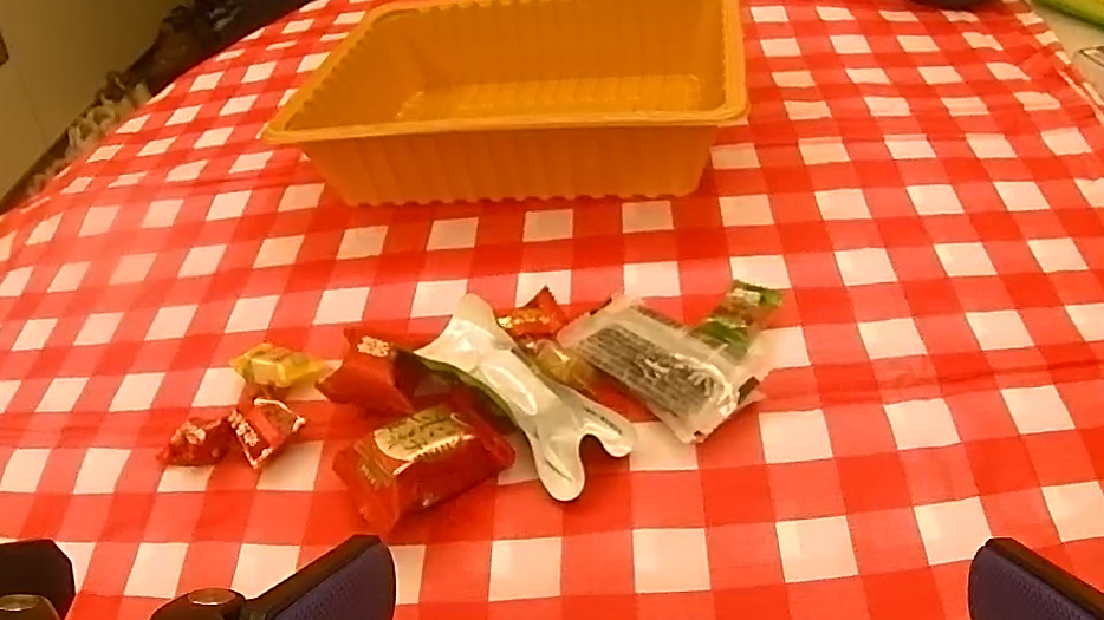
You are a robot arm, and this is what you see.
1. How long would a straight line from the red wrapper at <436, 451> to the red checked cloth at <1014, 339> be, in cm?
27.1
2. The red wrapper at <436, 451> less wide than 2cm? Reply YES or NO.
NO
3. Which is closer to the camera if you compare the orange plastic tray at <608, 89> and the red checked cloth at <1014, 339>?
red checked cloth
